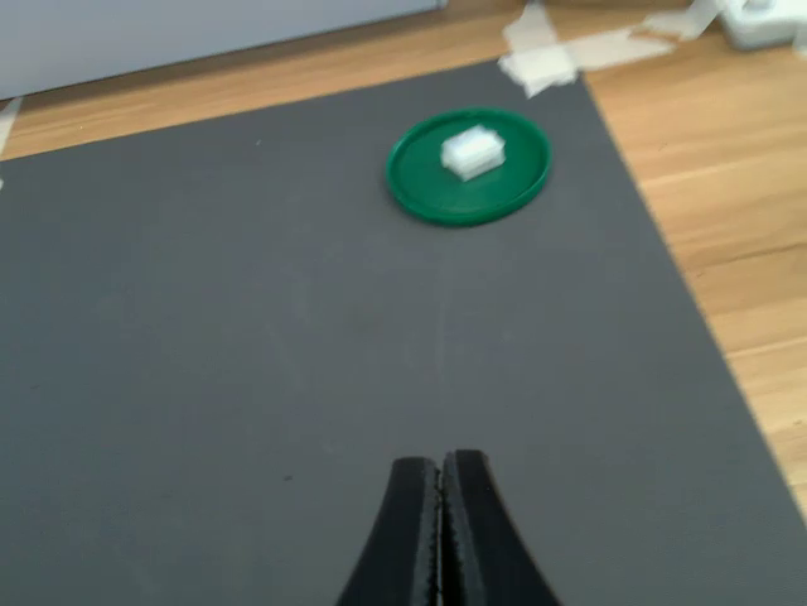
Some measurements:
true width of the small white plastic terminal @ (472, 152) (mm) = 34
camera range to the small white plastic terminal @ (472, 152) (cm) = 41.1
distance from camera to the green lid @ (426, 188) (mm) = 408
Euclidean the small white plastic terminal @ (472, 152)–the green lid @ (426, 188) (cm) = 3.2
